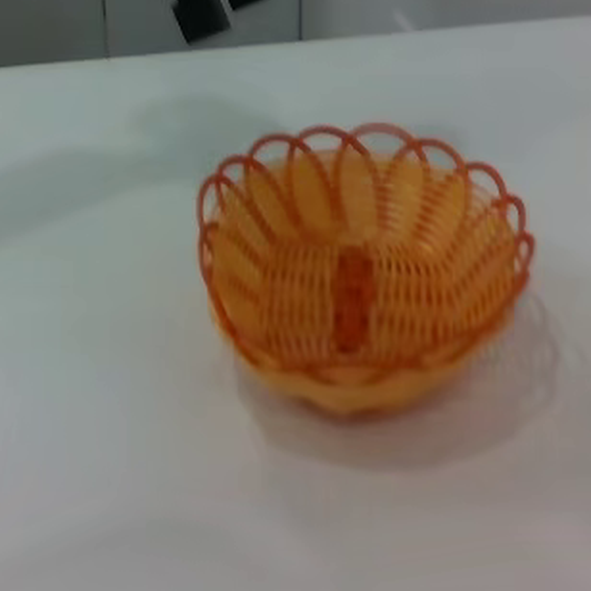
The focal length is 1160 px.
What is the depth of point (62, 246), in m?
0.579
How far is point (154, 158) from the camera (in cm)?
66.1
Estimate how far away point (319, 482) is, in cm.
43.4
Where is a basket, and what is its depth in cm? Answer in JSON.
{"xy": [365, 267], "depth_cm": 54.0}
